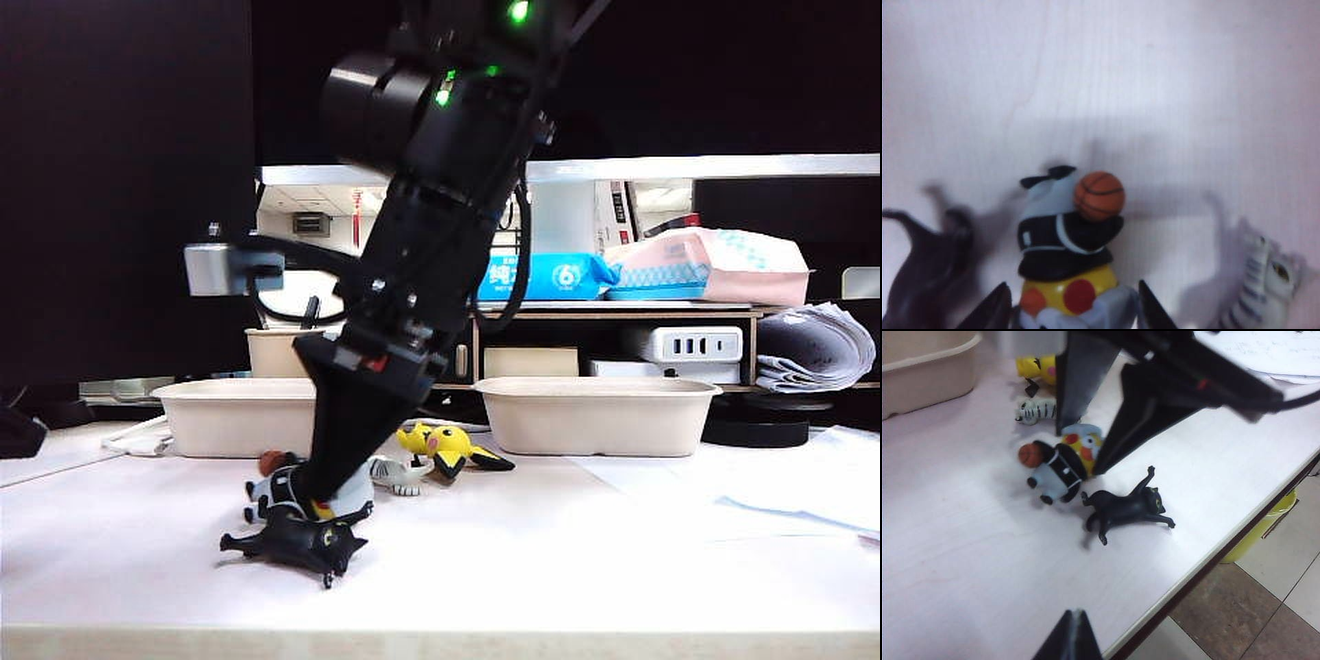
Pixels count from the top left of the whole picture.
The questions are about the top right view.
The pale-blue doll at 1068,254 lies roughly 1.3 cm from the fingertips.
